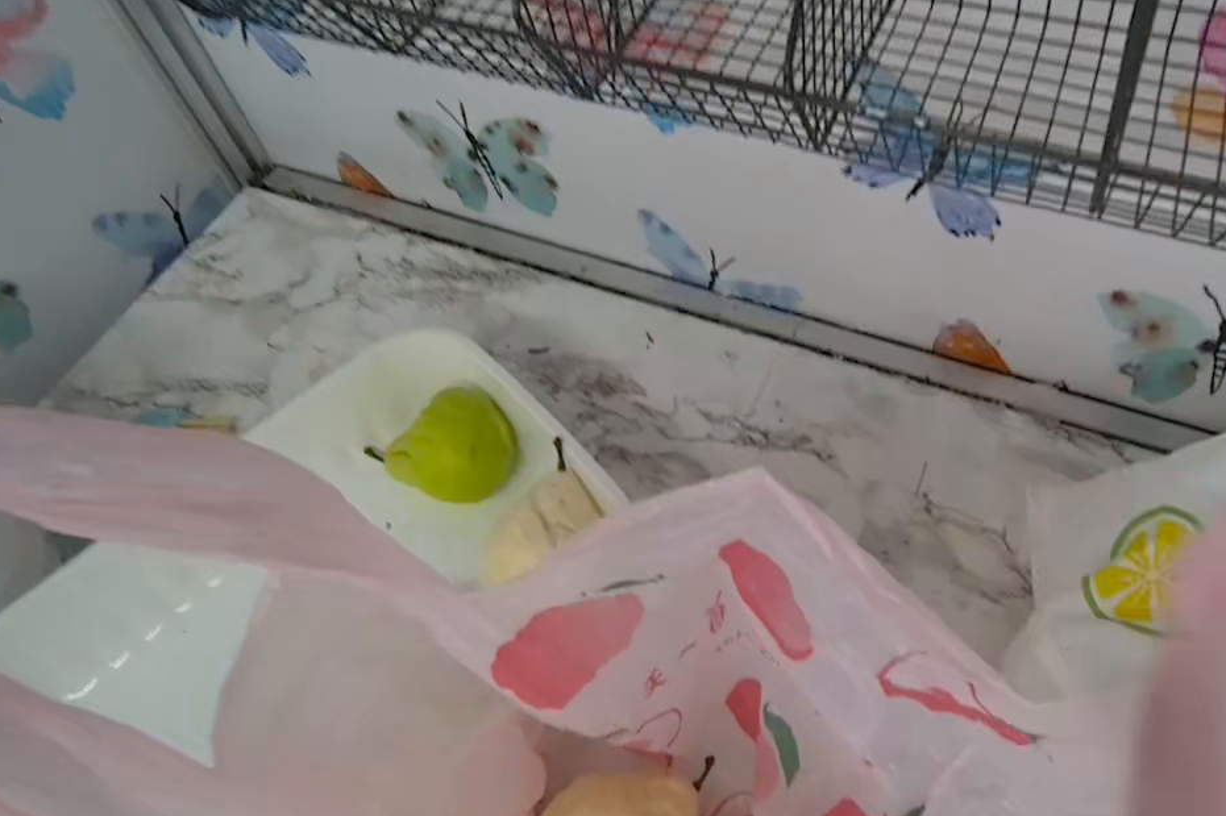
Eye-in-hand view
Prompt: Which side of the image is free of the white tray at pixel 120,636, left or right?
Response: right

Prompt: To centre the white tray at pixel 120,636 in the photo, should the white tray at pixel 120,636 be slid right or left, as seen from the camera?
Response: right

